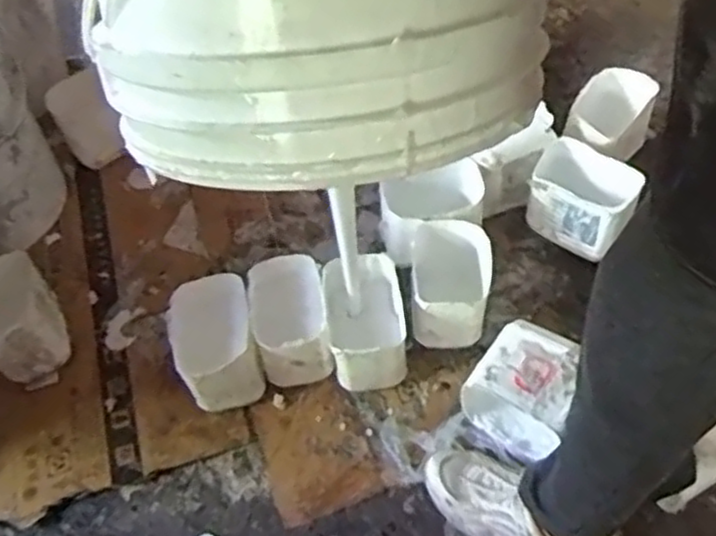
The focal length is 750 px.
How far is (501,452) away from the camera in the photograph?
103.0 centimetres

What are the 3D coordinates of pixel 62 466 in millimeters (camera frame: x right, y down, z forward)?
(-414, 278, 1047)

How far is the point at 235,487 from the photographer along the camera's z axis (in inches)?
40.68

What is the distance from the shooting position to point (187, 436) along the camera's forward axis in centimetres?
107.6

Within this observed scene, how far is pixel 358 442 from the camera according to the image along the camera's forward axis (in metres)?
1.051

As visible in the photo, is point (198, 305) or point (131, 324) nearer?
point (198, 305)

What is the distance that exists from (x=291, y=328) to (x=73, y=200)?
1.637 ft

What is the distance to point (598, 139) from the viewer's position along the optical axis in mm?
1189

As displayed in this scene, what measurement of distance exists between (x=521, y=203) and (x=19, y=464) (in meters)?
0.862

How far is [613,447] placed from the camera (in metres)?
0.686

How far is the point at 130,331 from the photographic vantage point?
1162 mm

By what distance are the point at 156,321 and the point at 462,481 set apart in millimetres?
542

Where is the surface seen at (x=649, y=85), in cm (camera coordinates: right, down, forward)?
(47.1, -29.5, 120.9)

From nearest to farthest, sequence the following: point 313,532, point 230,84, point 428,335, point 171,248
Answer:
point 230,84
point 313,532
point 428,335
point 171,248

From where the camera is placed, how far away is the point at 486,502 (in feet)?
3.036

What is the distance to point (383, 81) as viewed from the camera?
0.434m

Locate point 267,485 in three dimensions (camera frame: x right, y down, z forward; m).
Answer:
(-0.125, 0.299, 1.029)

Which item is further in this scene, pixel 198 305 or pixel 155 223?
pixel 155 223

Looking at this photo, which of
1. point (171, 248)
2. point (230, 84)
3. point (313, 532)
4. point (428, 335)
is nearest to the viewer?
point (230, 84)

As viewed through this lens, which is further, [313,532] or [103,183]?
[103,183]

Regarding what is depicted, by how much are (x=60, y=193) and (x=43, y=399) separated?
0.403m

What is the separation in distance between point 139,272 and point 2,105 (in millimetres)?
322

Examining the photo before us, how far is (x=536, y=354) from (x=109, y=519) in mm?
619
